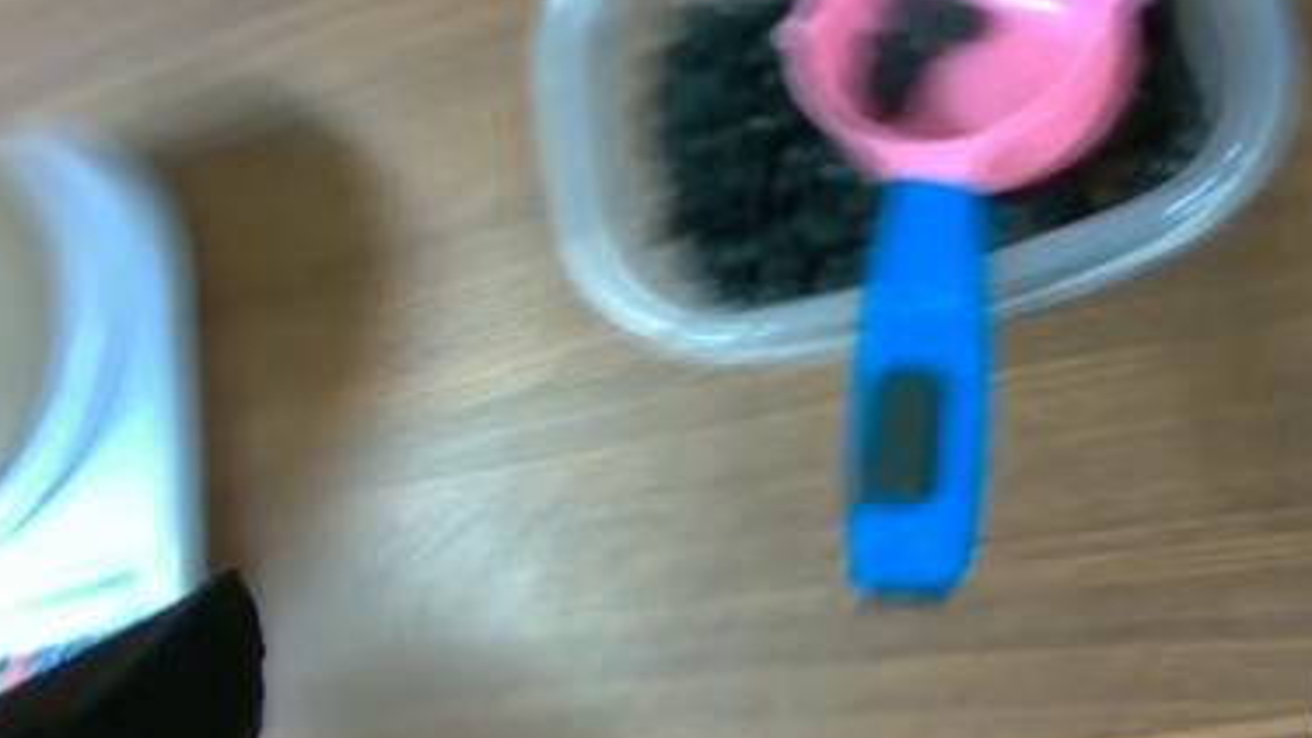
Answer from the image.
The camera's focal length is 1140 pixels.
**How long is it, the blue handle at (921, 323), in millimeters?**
It comes to about 81 mm.

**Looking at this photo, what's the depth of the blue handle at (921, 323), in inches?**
It's about 8.5 in away.

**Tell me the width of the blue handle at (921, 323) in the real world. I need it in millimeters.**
I'd say 25 mm.

